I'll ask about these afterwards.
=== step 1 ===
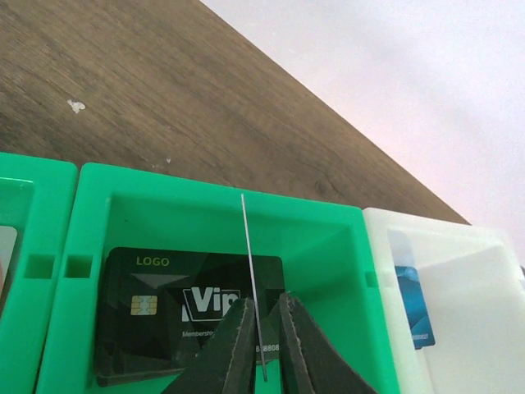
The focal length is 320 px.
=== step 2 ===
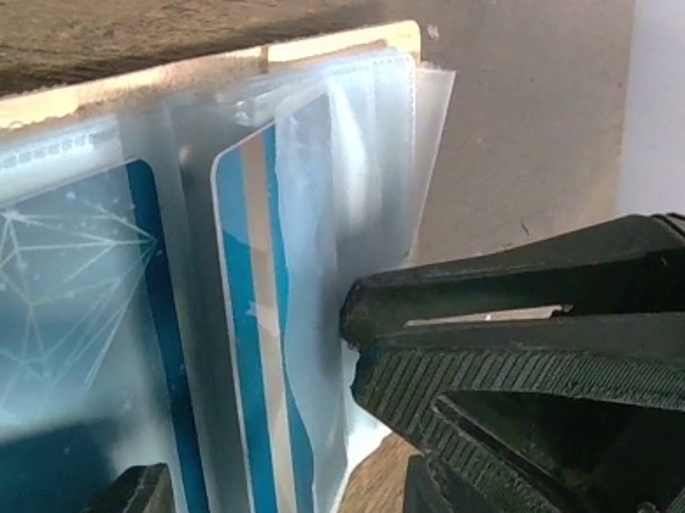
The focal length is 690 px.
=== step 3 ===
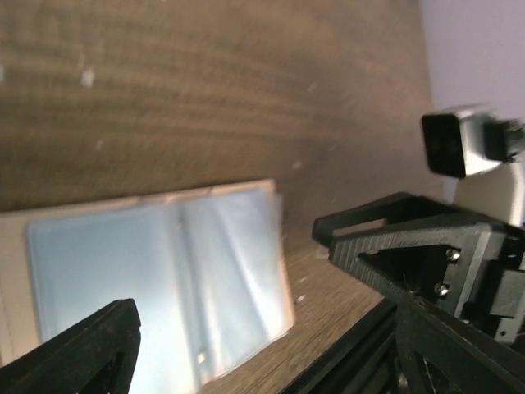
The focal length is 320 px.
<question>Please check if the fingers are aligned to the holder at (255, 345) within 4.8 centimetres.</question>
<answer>No.</answer>
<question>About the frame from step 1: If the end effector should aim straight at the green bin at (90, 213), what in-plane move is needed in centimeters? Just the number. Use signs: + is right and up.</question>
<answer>-6, 2</answer>
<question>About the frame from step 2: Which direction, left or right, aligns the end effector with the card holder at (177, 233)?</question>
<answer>left</answer>
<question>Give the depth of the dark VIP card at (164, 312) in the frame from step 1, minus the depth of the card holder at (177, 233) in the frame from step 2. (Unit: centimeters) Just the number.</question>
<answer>5</answer>
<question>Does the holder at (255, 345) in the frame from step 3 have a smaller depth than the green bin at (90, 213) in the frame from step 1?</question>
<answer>No.</answer>
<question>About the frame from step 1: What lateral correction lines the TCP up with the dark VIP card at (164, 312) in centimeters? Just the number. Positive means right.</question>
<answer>-5</answer>
